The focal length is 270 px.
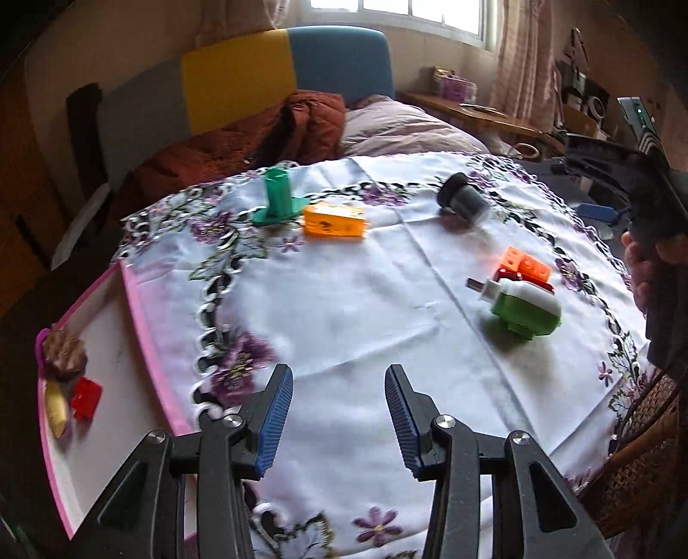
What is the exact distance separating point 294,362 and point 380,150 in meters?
0.527

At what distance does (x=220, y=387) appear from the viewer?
0.593ft

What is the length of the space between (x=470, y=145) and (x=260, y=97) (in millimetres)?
661

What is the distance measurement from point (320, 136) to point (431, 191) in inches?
14.00

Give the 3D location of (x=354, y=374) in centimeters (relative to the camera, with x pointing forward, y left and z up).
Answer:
(18.5, -1.1, -5.3)

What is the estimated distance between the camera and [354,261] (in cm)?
25.9

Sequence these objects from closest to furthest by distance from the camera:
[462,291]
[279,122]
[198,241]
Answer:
1. [462,291]
2. [198,241]
3. [279,122]

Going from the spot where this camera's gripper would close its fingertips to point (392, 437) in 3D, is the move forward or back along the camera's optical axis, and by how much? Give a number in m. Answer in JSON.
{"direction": "forward", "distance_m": 0.024}

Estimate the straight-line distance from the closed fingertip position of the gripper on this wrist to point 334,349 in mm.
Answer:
68

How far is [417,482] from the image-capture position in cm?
13.3

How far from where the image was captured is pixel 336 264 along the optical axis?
0.256 m

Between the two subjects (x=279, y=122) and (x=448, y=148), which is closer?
(x=448, y=148)

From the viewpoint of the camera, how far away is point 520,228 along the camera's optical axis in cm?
30.5

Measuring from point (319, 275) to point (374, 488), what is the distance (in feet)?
0.605

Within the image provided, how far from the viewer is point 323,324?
0.212 meters

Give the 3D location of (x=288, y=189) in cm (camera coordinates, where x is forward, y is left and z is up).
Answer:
(27.9, 5.7, 12.6)

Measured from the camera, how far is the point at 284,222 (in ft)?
0.986

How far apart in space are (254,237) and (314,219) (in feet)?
0.235

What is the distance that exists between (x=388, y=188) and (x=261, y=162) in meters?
0.362

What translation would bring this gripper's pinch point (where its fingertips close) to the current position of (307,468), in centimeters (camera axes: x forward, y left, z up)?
(1.2, 1.9, -7.1)

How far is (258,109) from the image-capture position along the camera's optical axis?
2.206 ft

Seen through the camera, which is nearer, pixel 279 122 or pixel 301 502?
pixel 301 502

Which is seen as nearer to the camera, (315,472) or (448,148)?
(315,472)

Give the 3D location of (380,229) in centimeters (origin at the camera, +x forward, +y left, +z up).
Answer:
(29.2, -4.9, 8.1)

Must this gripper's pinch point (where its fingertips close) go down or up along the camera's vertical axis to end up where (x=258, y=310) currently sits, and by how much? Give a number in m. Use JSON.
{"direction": "up", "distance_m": 0.026}

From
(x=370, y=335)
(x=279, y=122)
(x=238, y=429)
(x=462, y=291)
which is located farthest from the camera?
(x=279, y=122)

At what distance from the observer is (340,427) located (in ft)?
0.526
